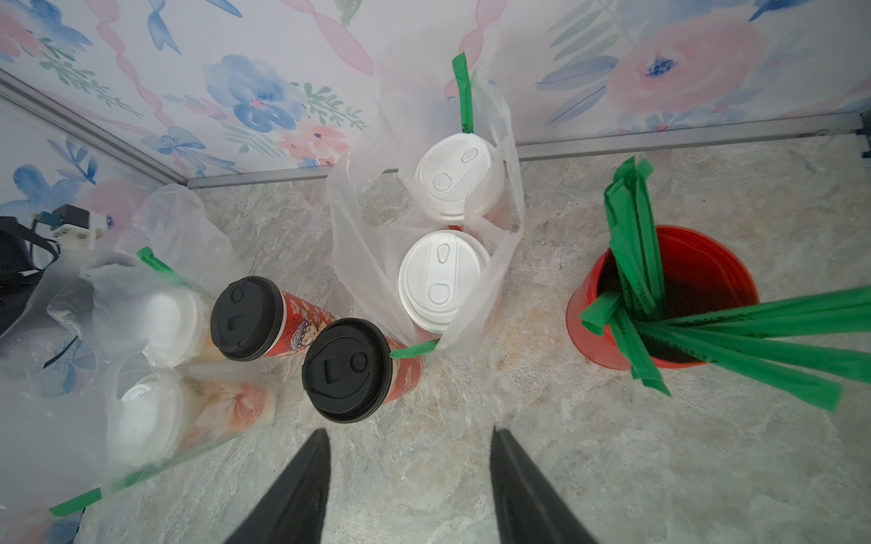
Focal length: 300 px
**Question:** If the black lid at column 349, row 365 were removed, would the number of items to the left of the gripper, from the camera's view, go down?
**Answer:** yes

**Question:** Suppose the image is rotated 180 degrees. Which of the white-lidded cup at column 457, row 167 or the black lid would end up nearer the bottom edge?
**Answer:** the white-lidded cup

